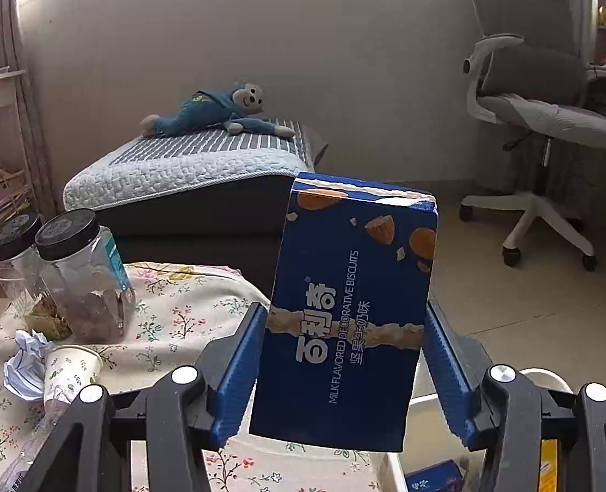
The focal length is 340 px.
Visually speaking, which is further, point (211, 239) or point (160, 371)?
point (211, 239)

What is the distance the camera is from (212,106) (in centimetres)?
84.7

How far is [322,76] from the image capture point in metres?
1.083

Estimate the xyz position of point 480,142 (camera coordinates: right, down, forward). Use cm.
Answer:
(72.7, -42.7, 120.8)

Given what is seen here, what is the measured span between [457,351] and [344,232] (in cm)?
5.2

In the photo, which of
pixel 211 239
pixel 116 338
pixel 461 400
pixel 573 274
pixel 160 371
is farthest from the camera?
pixel 573 274

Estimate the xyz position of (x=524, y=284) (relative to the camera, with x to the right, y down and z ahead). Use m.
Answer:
(0.636, 0.122, 0.821)

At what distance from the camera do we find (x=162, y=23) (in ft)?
3.049

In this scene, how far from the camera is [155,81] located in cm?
103.7

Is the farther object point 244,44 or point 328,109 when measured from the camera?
point 328,109

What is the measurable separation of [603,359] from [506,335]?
11.14 inches

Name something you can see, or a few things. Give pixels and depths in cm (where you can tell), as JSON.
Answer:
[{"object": "plastic bottle", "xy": [33, 455]}, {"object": "floral table", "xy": [172, 330], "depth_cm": 40.8}, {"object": "blue biscuit box", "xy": [351, 319], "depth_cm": 10.6}, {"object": "paper cup", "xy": [71, 371], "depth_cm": 28.7}]

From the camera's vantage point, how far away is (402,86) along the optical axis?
3.639 feet

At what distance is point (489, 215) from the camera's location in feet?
3.913

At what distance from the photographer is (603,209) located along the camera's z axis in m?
1.011

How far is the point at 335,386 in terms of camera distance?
0.341 ft

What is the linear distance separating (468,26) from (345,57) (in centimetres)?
52.4

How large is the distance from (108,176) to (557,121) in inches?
41.70
